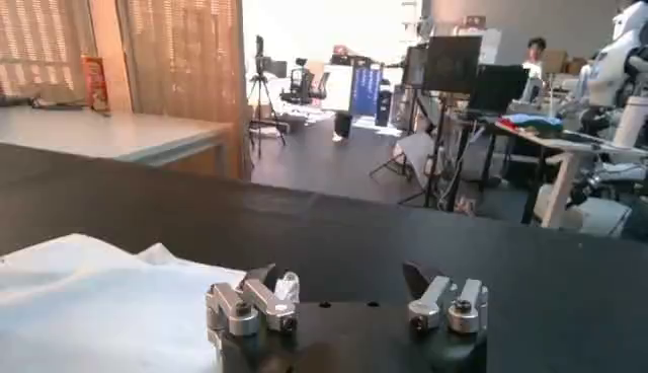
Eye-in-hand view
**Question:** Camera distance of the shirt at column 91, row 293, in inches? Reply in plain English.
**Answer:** Measured from the camera, the shirt at column 91, row 293 is 11.5in away.

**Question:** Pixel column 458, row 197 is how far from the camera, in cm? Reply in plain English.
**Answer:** The camera sees pixel column 458, row 197 at a depth of 303.0cm.

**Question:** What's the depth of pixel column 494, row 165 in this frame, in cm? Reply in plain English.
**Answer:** From the lens, pixel column 494, row 165 is about 413.4cm away.

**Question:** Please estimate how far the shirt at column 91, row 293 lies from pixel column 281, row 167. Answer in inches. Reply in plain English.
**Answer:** As the crow flies, the shirt at column 91, row 293 to pixel column 281, row 167 is 135.5in.

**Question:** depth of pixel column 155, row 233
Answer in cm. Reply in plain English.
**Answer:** Looking through the camera, pixel column 155, row 233 is about 45.6cm away.

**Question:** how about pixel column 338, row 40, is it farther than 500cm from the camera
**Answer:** Yes

